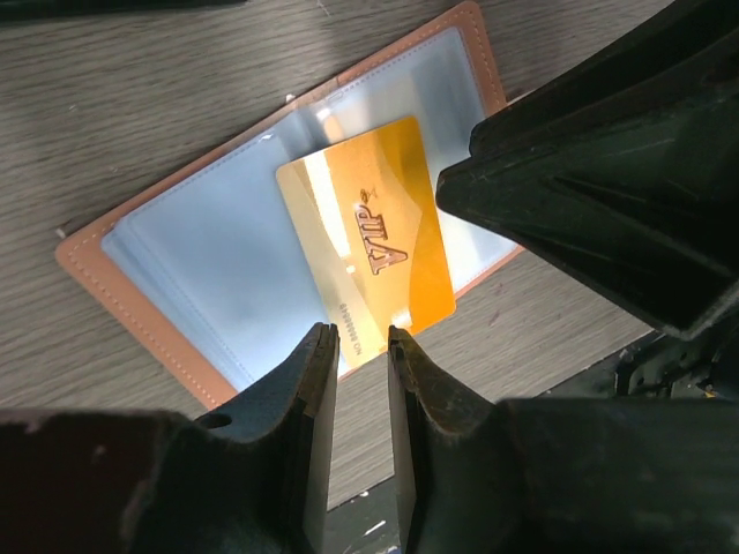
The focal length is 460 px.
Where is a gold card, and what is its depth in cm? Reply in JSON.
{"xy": [358, 196], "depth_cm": 15.8}
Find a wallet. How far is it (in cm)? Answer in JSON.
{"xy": [196, 262], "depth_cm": 14.6}
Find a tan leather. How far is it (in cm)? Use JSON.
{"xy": [81, 256], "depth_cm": 13.4}
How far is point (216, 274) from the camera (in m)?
0.150
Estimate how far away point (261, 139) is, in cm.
14.2
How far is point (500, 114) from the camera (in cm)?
15.1
